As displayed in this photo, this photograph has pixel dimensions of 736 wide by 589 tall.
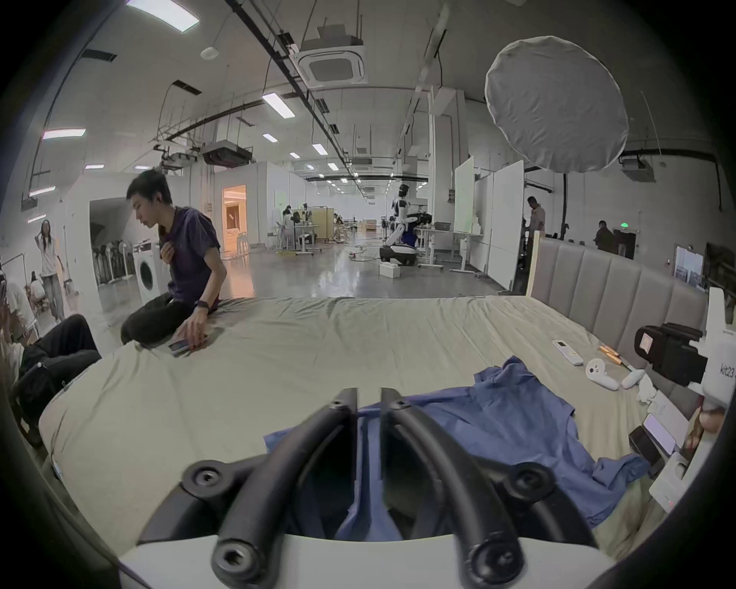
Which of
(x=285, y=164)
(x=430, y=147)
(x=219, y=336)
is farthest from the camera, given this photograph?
(x=285, y=164)

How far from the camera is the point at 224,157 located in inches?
185.05

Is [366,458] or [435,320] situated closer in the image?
[366,458]

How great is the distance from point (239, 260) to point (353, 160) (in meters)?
5.063

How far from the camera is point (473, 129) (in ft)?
15.983

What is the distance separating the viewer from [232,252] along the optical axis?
5894mm

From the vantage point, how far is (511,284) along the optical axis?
246.0cm

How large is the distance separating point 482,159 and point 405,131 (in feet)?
8.298

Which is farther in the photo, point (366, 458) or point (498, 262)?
point (498, 262)

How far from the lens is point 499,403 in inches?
14.97

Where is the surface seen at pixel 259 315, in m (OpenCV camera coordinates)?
(-0.445, 0.079, 0.824)

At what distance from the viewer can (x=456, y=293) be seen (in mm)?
2613

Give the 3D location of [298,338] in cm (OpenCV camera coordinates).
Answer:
(-22.1, 13.5, 66.1)

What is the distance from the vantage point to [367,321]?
791 millimetres

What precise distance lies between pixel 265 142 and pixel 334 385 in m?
8.132

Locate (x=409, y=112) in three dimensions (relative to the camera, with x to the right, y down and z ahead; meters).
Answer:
(1.142, -5.128, 4.638)

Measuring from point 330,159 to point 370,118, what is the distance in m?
1.996

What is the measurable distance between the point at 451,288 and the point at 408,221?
5.468ft

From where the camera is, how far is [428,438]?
64 millimetres

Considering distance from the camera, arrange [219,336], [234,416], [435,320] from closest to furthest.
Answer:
[234,416]
[219,336]
[435,320]

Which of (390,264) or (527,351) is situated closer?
(527,351)

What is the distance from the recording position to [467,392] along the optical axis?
16.33 inches

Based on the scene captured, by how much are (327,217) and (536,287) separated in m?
6.440
